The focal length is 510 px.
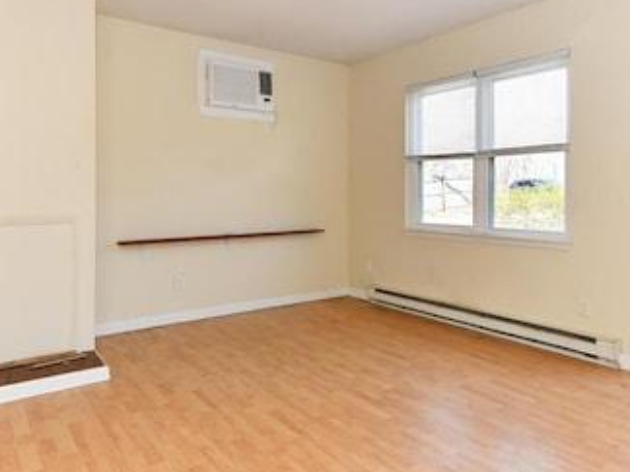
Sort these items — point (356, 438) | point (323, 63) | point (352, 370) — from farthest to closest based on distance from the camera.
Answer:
1. point (323, 63)
2. point (352, 370)
3. point (356, 438)

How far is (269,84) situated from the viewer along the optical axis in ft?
15.9

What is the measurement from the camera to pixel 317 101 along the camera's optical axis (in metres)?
5.20

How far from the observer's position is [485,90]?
3.94 metres

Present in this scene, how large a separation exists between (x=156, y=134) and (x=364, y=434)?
120 inches

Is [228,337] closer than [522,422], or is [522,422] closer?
[522,422]

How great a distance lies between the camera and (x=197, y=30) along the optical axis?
435 cm

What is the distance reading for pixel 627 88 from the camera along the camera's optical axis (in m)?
2.88

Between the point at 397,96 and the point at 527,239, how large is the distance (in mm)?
1933

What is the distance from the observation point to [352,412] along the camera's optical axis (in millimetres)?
2688

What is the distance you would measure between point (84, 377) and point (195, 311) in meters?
1.45

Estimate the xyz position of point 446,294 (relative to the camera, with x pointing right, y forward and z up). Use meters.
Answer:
(1.15, 4.35, -0.48)

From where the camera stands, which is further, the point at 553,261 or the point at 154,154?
the point at 154,154

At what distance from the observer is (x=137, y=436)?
8.50ft

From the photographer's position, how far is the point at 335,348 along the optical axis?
3729 millimetres

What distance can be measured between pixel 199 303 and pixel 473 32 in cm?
327

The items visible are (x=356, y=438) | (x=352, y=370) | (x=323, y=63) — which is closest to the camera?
(x=356, y=438)

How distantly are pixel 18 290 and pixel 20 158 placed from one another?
796 millimetres

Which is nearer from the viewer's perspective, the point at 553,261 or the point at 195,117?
the point at 553,261

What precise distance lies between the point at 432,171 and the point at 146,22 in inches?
106

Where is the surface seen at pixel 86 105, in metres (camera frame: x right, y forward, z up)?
(-1.44, 3.51, 0.86)

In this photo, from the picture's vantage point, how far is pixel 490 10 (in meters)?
3.58

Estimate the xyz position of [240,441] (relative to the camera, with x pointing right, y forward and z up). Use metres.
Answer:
(-0.30, 2.46, -0.90)
